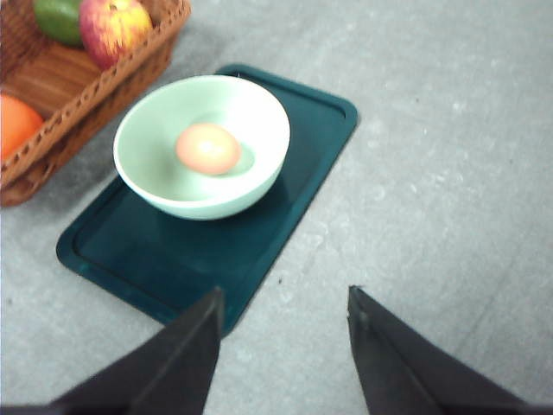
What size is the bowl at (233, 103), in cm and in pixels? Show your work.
Real size: about 13.1 cm
Edge pixels: (113, 147), (288, 147)
Apparent size = 288 - 113 = 175 px
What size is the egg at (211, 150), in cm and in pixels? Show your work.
Real size: about 5.3 cm
Edge pixels: (179, 134), (236, 163)
Apparent size = sqrt((236 - 179)^2 + (163 - 134)^2) = 64 px
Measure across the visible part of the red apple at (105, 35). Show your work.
Real size: about 6.0 cm
Edge pixels: (81, 35), (145, 35)
Apparent size = 145 - 81 = 64 px
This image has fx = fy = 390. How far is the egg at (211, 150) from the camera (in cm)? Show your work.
Depth = focal length * real size / apparent size = 390 * 5.3 / 64 = 32.3 cm
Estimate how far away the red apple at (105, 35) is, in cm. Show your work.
Depth = focal length * real size / apparent size = 390 * 6.0 / 64 = 36.6 cm
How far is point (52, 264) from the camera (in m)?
0.315
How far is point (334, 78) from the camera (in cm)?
42.6
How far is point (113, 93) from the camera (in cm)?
37.7
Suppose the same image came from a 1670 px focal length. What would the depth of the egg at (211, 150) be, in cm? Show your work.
Depth = focal length * real size / apparent size = 1670 * 5.3 / 64 = 138.3 cm
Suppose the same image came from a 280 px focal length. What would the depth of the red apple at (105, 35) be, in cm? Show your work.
Depth = focal length * real size / apparent size = 280 * 6.0 / 64 = 26.2 cm
